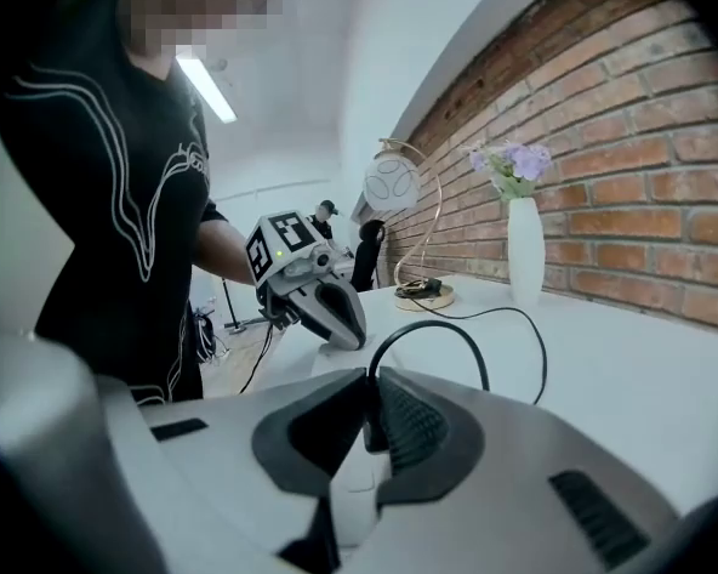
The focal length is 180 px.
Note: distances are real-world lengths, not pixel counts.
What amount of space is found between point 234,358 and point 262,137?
3.348 m

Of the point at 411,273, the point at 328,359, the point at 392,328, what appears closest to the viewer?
the point at 328,359

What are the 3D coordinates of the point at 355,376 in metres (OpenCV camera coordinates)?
(-0.002, 0.053, 0.102)

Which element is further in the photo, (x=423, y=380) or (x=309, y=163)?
(x=309, y=163)

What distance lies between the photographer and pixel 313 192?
2.729 metres

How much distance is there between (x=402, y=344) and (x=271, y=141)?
3634mm

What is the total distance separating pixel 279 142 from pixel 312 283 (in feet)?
11.442

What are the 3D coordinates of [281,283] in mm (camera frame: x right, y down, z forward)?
(-91, -4, 209)

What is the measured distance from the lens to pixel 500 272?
0.455 m

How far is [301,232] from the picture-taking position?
22.7 cm

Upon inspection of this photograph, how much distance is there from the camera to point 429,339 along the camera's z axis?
0.271 meters

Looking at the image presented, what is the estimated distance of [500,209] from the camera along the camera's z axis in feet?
1.329

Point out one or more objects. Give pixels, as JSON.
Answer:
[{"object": "black cord", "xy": [428, 324]}]

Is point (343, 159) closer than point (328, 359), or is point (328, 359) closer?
point (328, 359)

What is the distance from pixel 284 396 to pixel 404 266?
4.014ft

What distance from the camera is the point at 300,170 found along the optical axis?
261.1 centimetres

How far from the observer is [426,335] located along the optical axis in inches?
11.16

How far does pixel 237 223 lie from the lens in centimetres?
262.1
